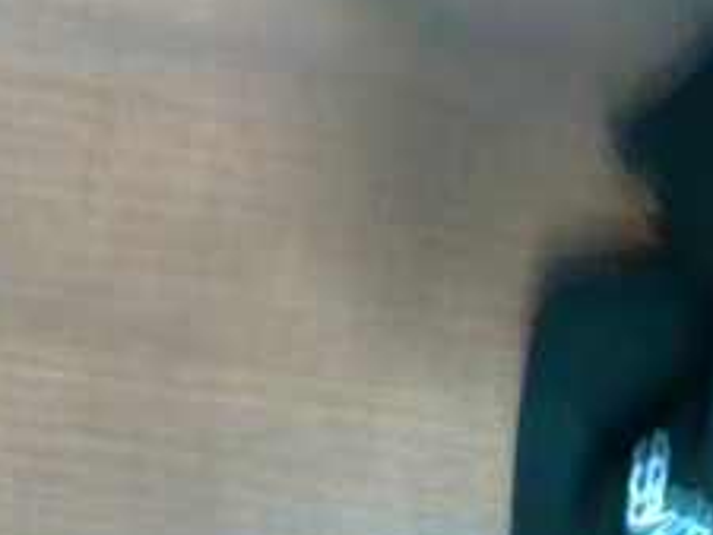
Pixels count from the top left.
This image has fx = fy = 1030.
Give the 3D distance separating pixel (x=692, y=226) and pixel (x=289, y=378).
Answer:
9.8 centimetres
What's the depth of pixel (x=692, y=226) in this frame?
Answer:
22.7 centimetres
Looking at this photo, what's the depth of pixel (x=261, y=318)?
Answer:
24.1 centimetres
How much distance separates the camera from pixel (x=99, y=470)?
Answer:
24.1 centimetres
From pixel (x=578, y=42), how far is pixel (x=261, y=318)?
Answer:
9.7 centimetres
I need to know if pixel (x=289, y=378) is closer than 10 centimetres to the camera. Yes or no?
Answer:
no
